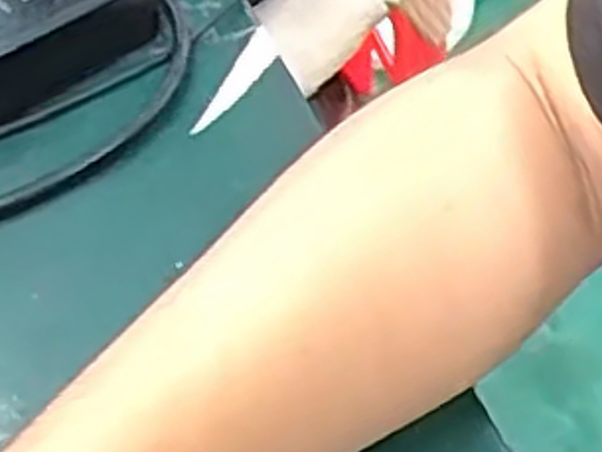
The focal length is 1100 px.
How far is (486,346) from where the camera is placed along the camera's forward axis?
0.33 m

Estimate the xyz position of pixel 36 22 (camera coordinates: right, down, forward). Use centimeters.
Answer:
(-9.8, -7.5, 41.3)

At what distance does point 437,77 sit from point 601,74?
5.9cm

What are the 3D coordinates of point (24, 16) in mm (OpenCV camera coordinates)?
(-104, -78, 416)

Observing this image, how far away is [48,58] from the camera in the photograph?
42.4 centimetres

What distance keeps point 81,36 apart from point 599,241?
20.8 centimetres

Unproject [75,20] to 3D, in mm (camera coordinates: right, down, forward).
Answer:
(-86, -78, 422)

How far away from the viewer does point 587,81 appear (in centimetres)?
32.5

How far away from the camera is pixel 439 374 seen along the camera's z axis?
0.32m

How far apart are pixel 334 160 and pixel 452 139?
0.116 feet

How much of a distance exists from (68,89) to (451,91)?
15.7cm

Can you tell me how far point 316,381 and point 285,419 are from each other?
0.01m

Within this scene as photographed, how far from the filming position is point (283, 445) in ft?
0.93

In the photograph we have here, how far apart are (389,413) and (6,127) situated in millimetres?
194

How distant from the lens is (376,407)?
30.7cm

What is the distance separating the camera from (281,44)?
0.89 metres

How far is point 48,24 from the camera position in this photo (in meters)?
0.41

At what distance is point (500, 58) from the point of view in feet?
1.21
